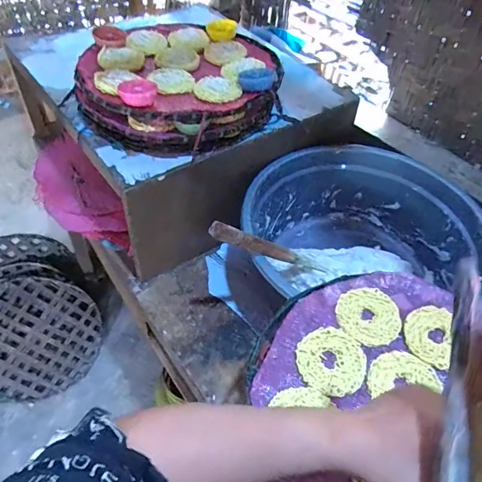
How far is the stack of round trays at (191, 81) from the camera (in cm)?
74.6
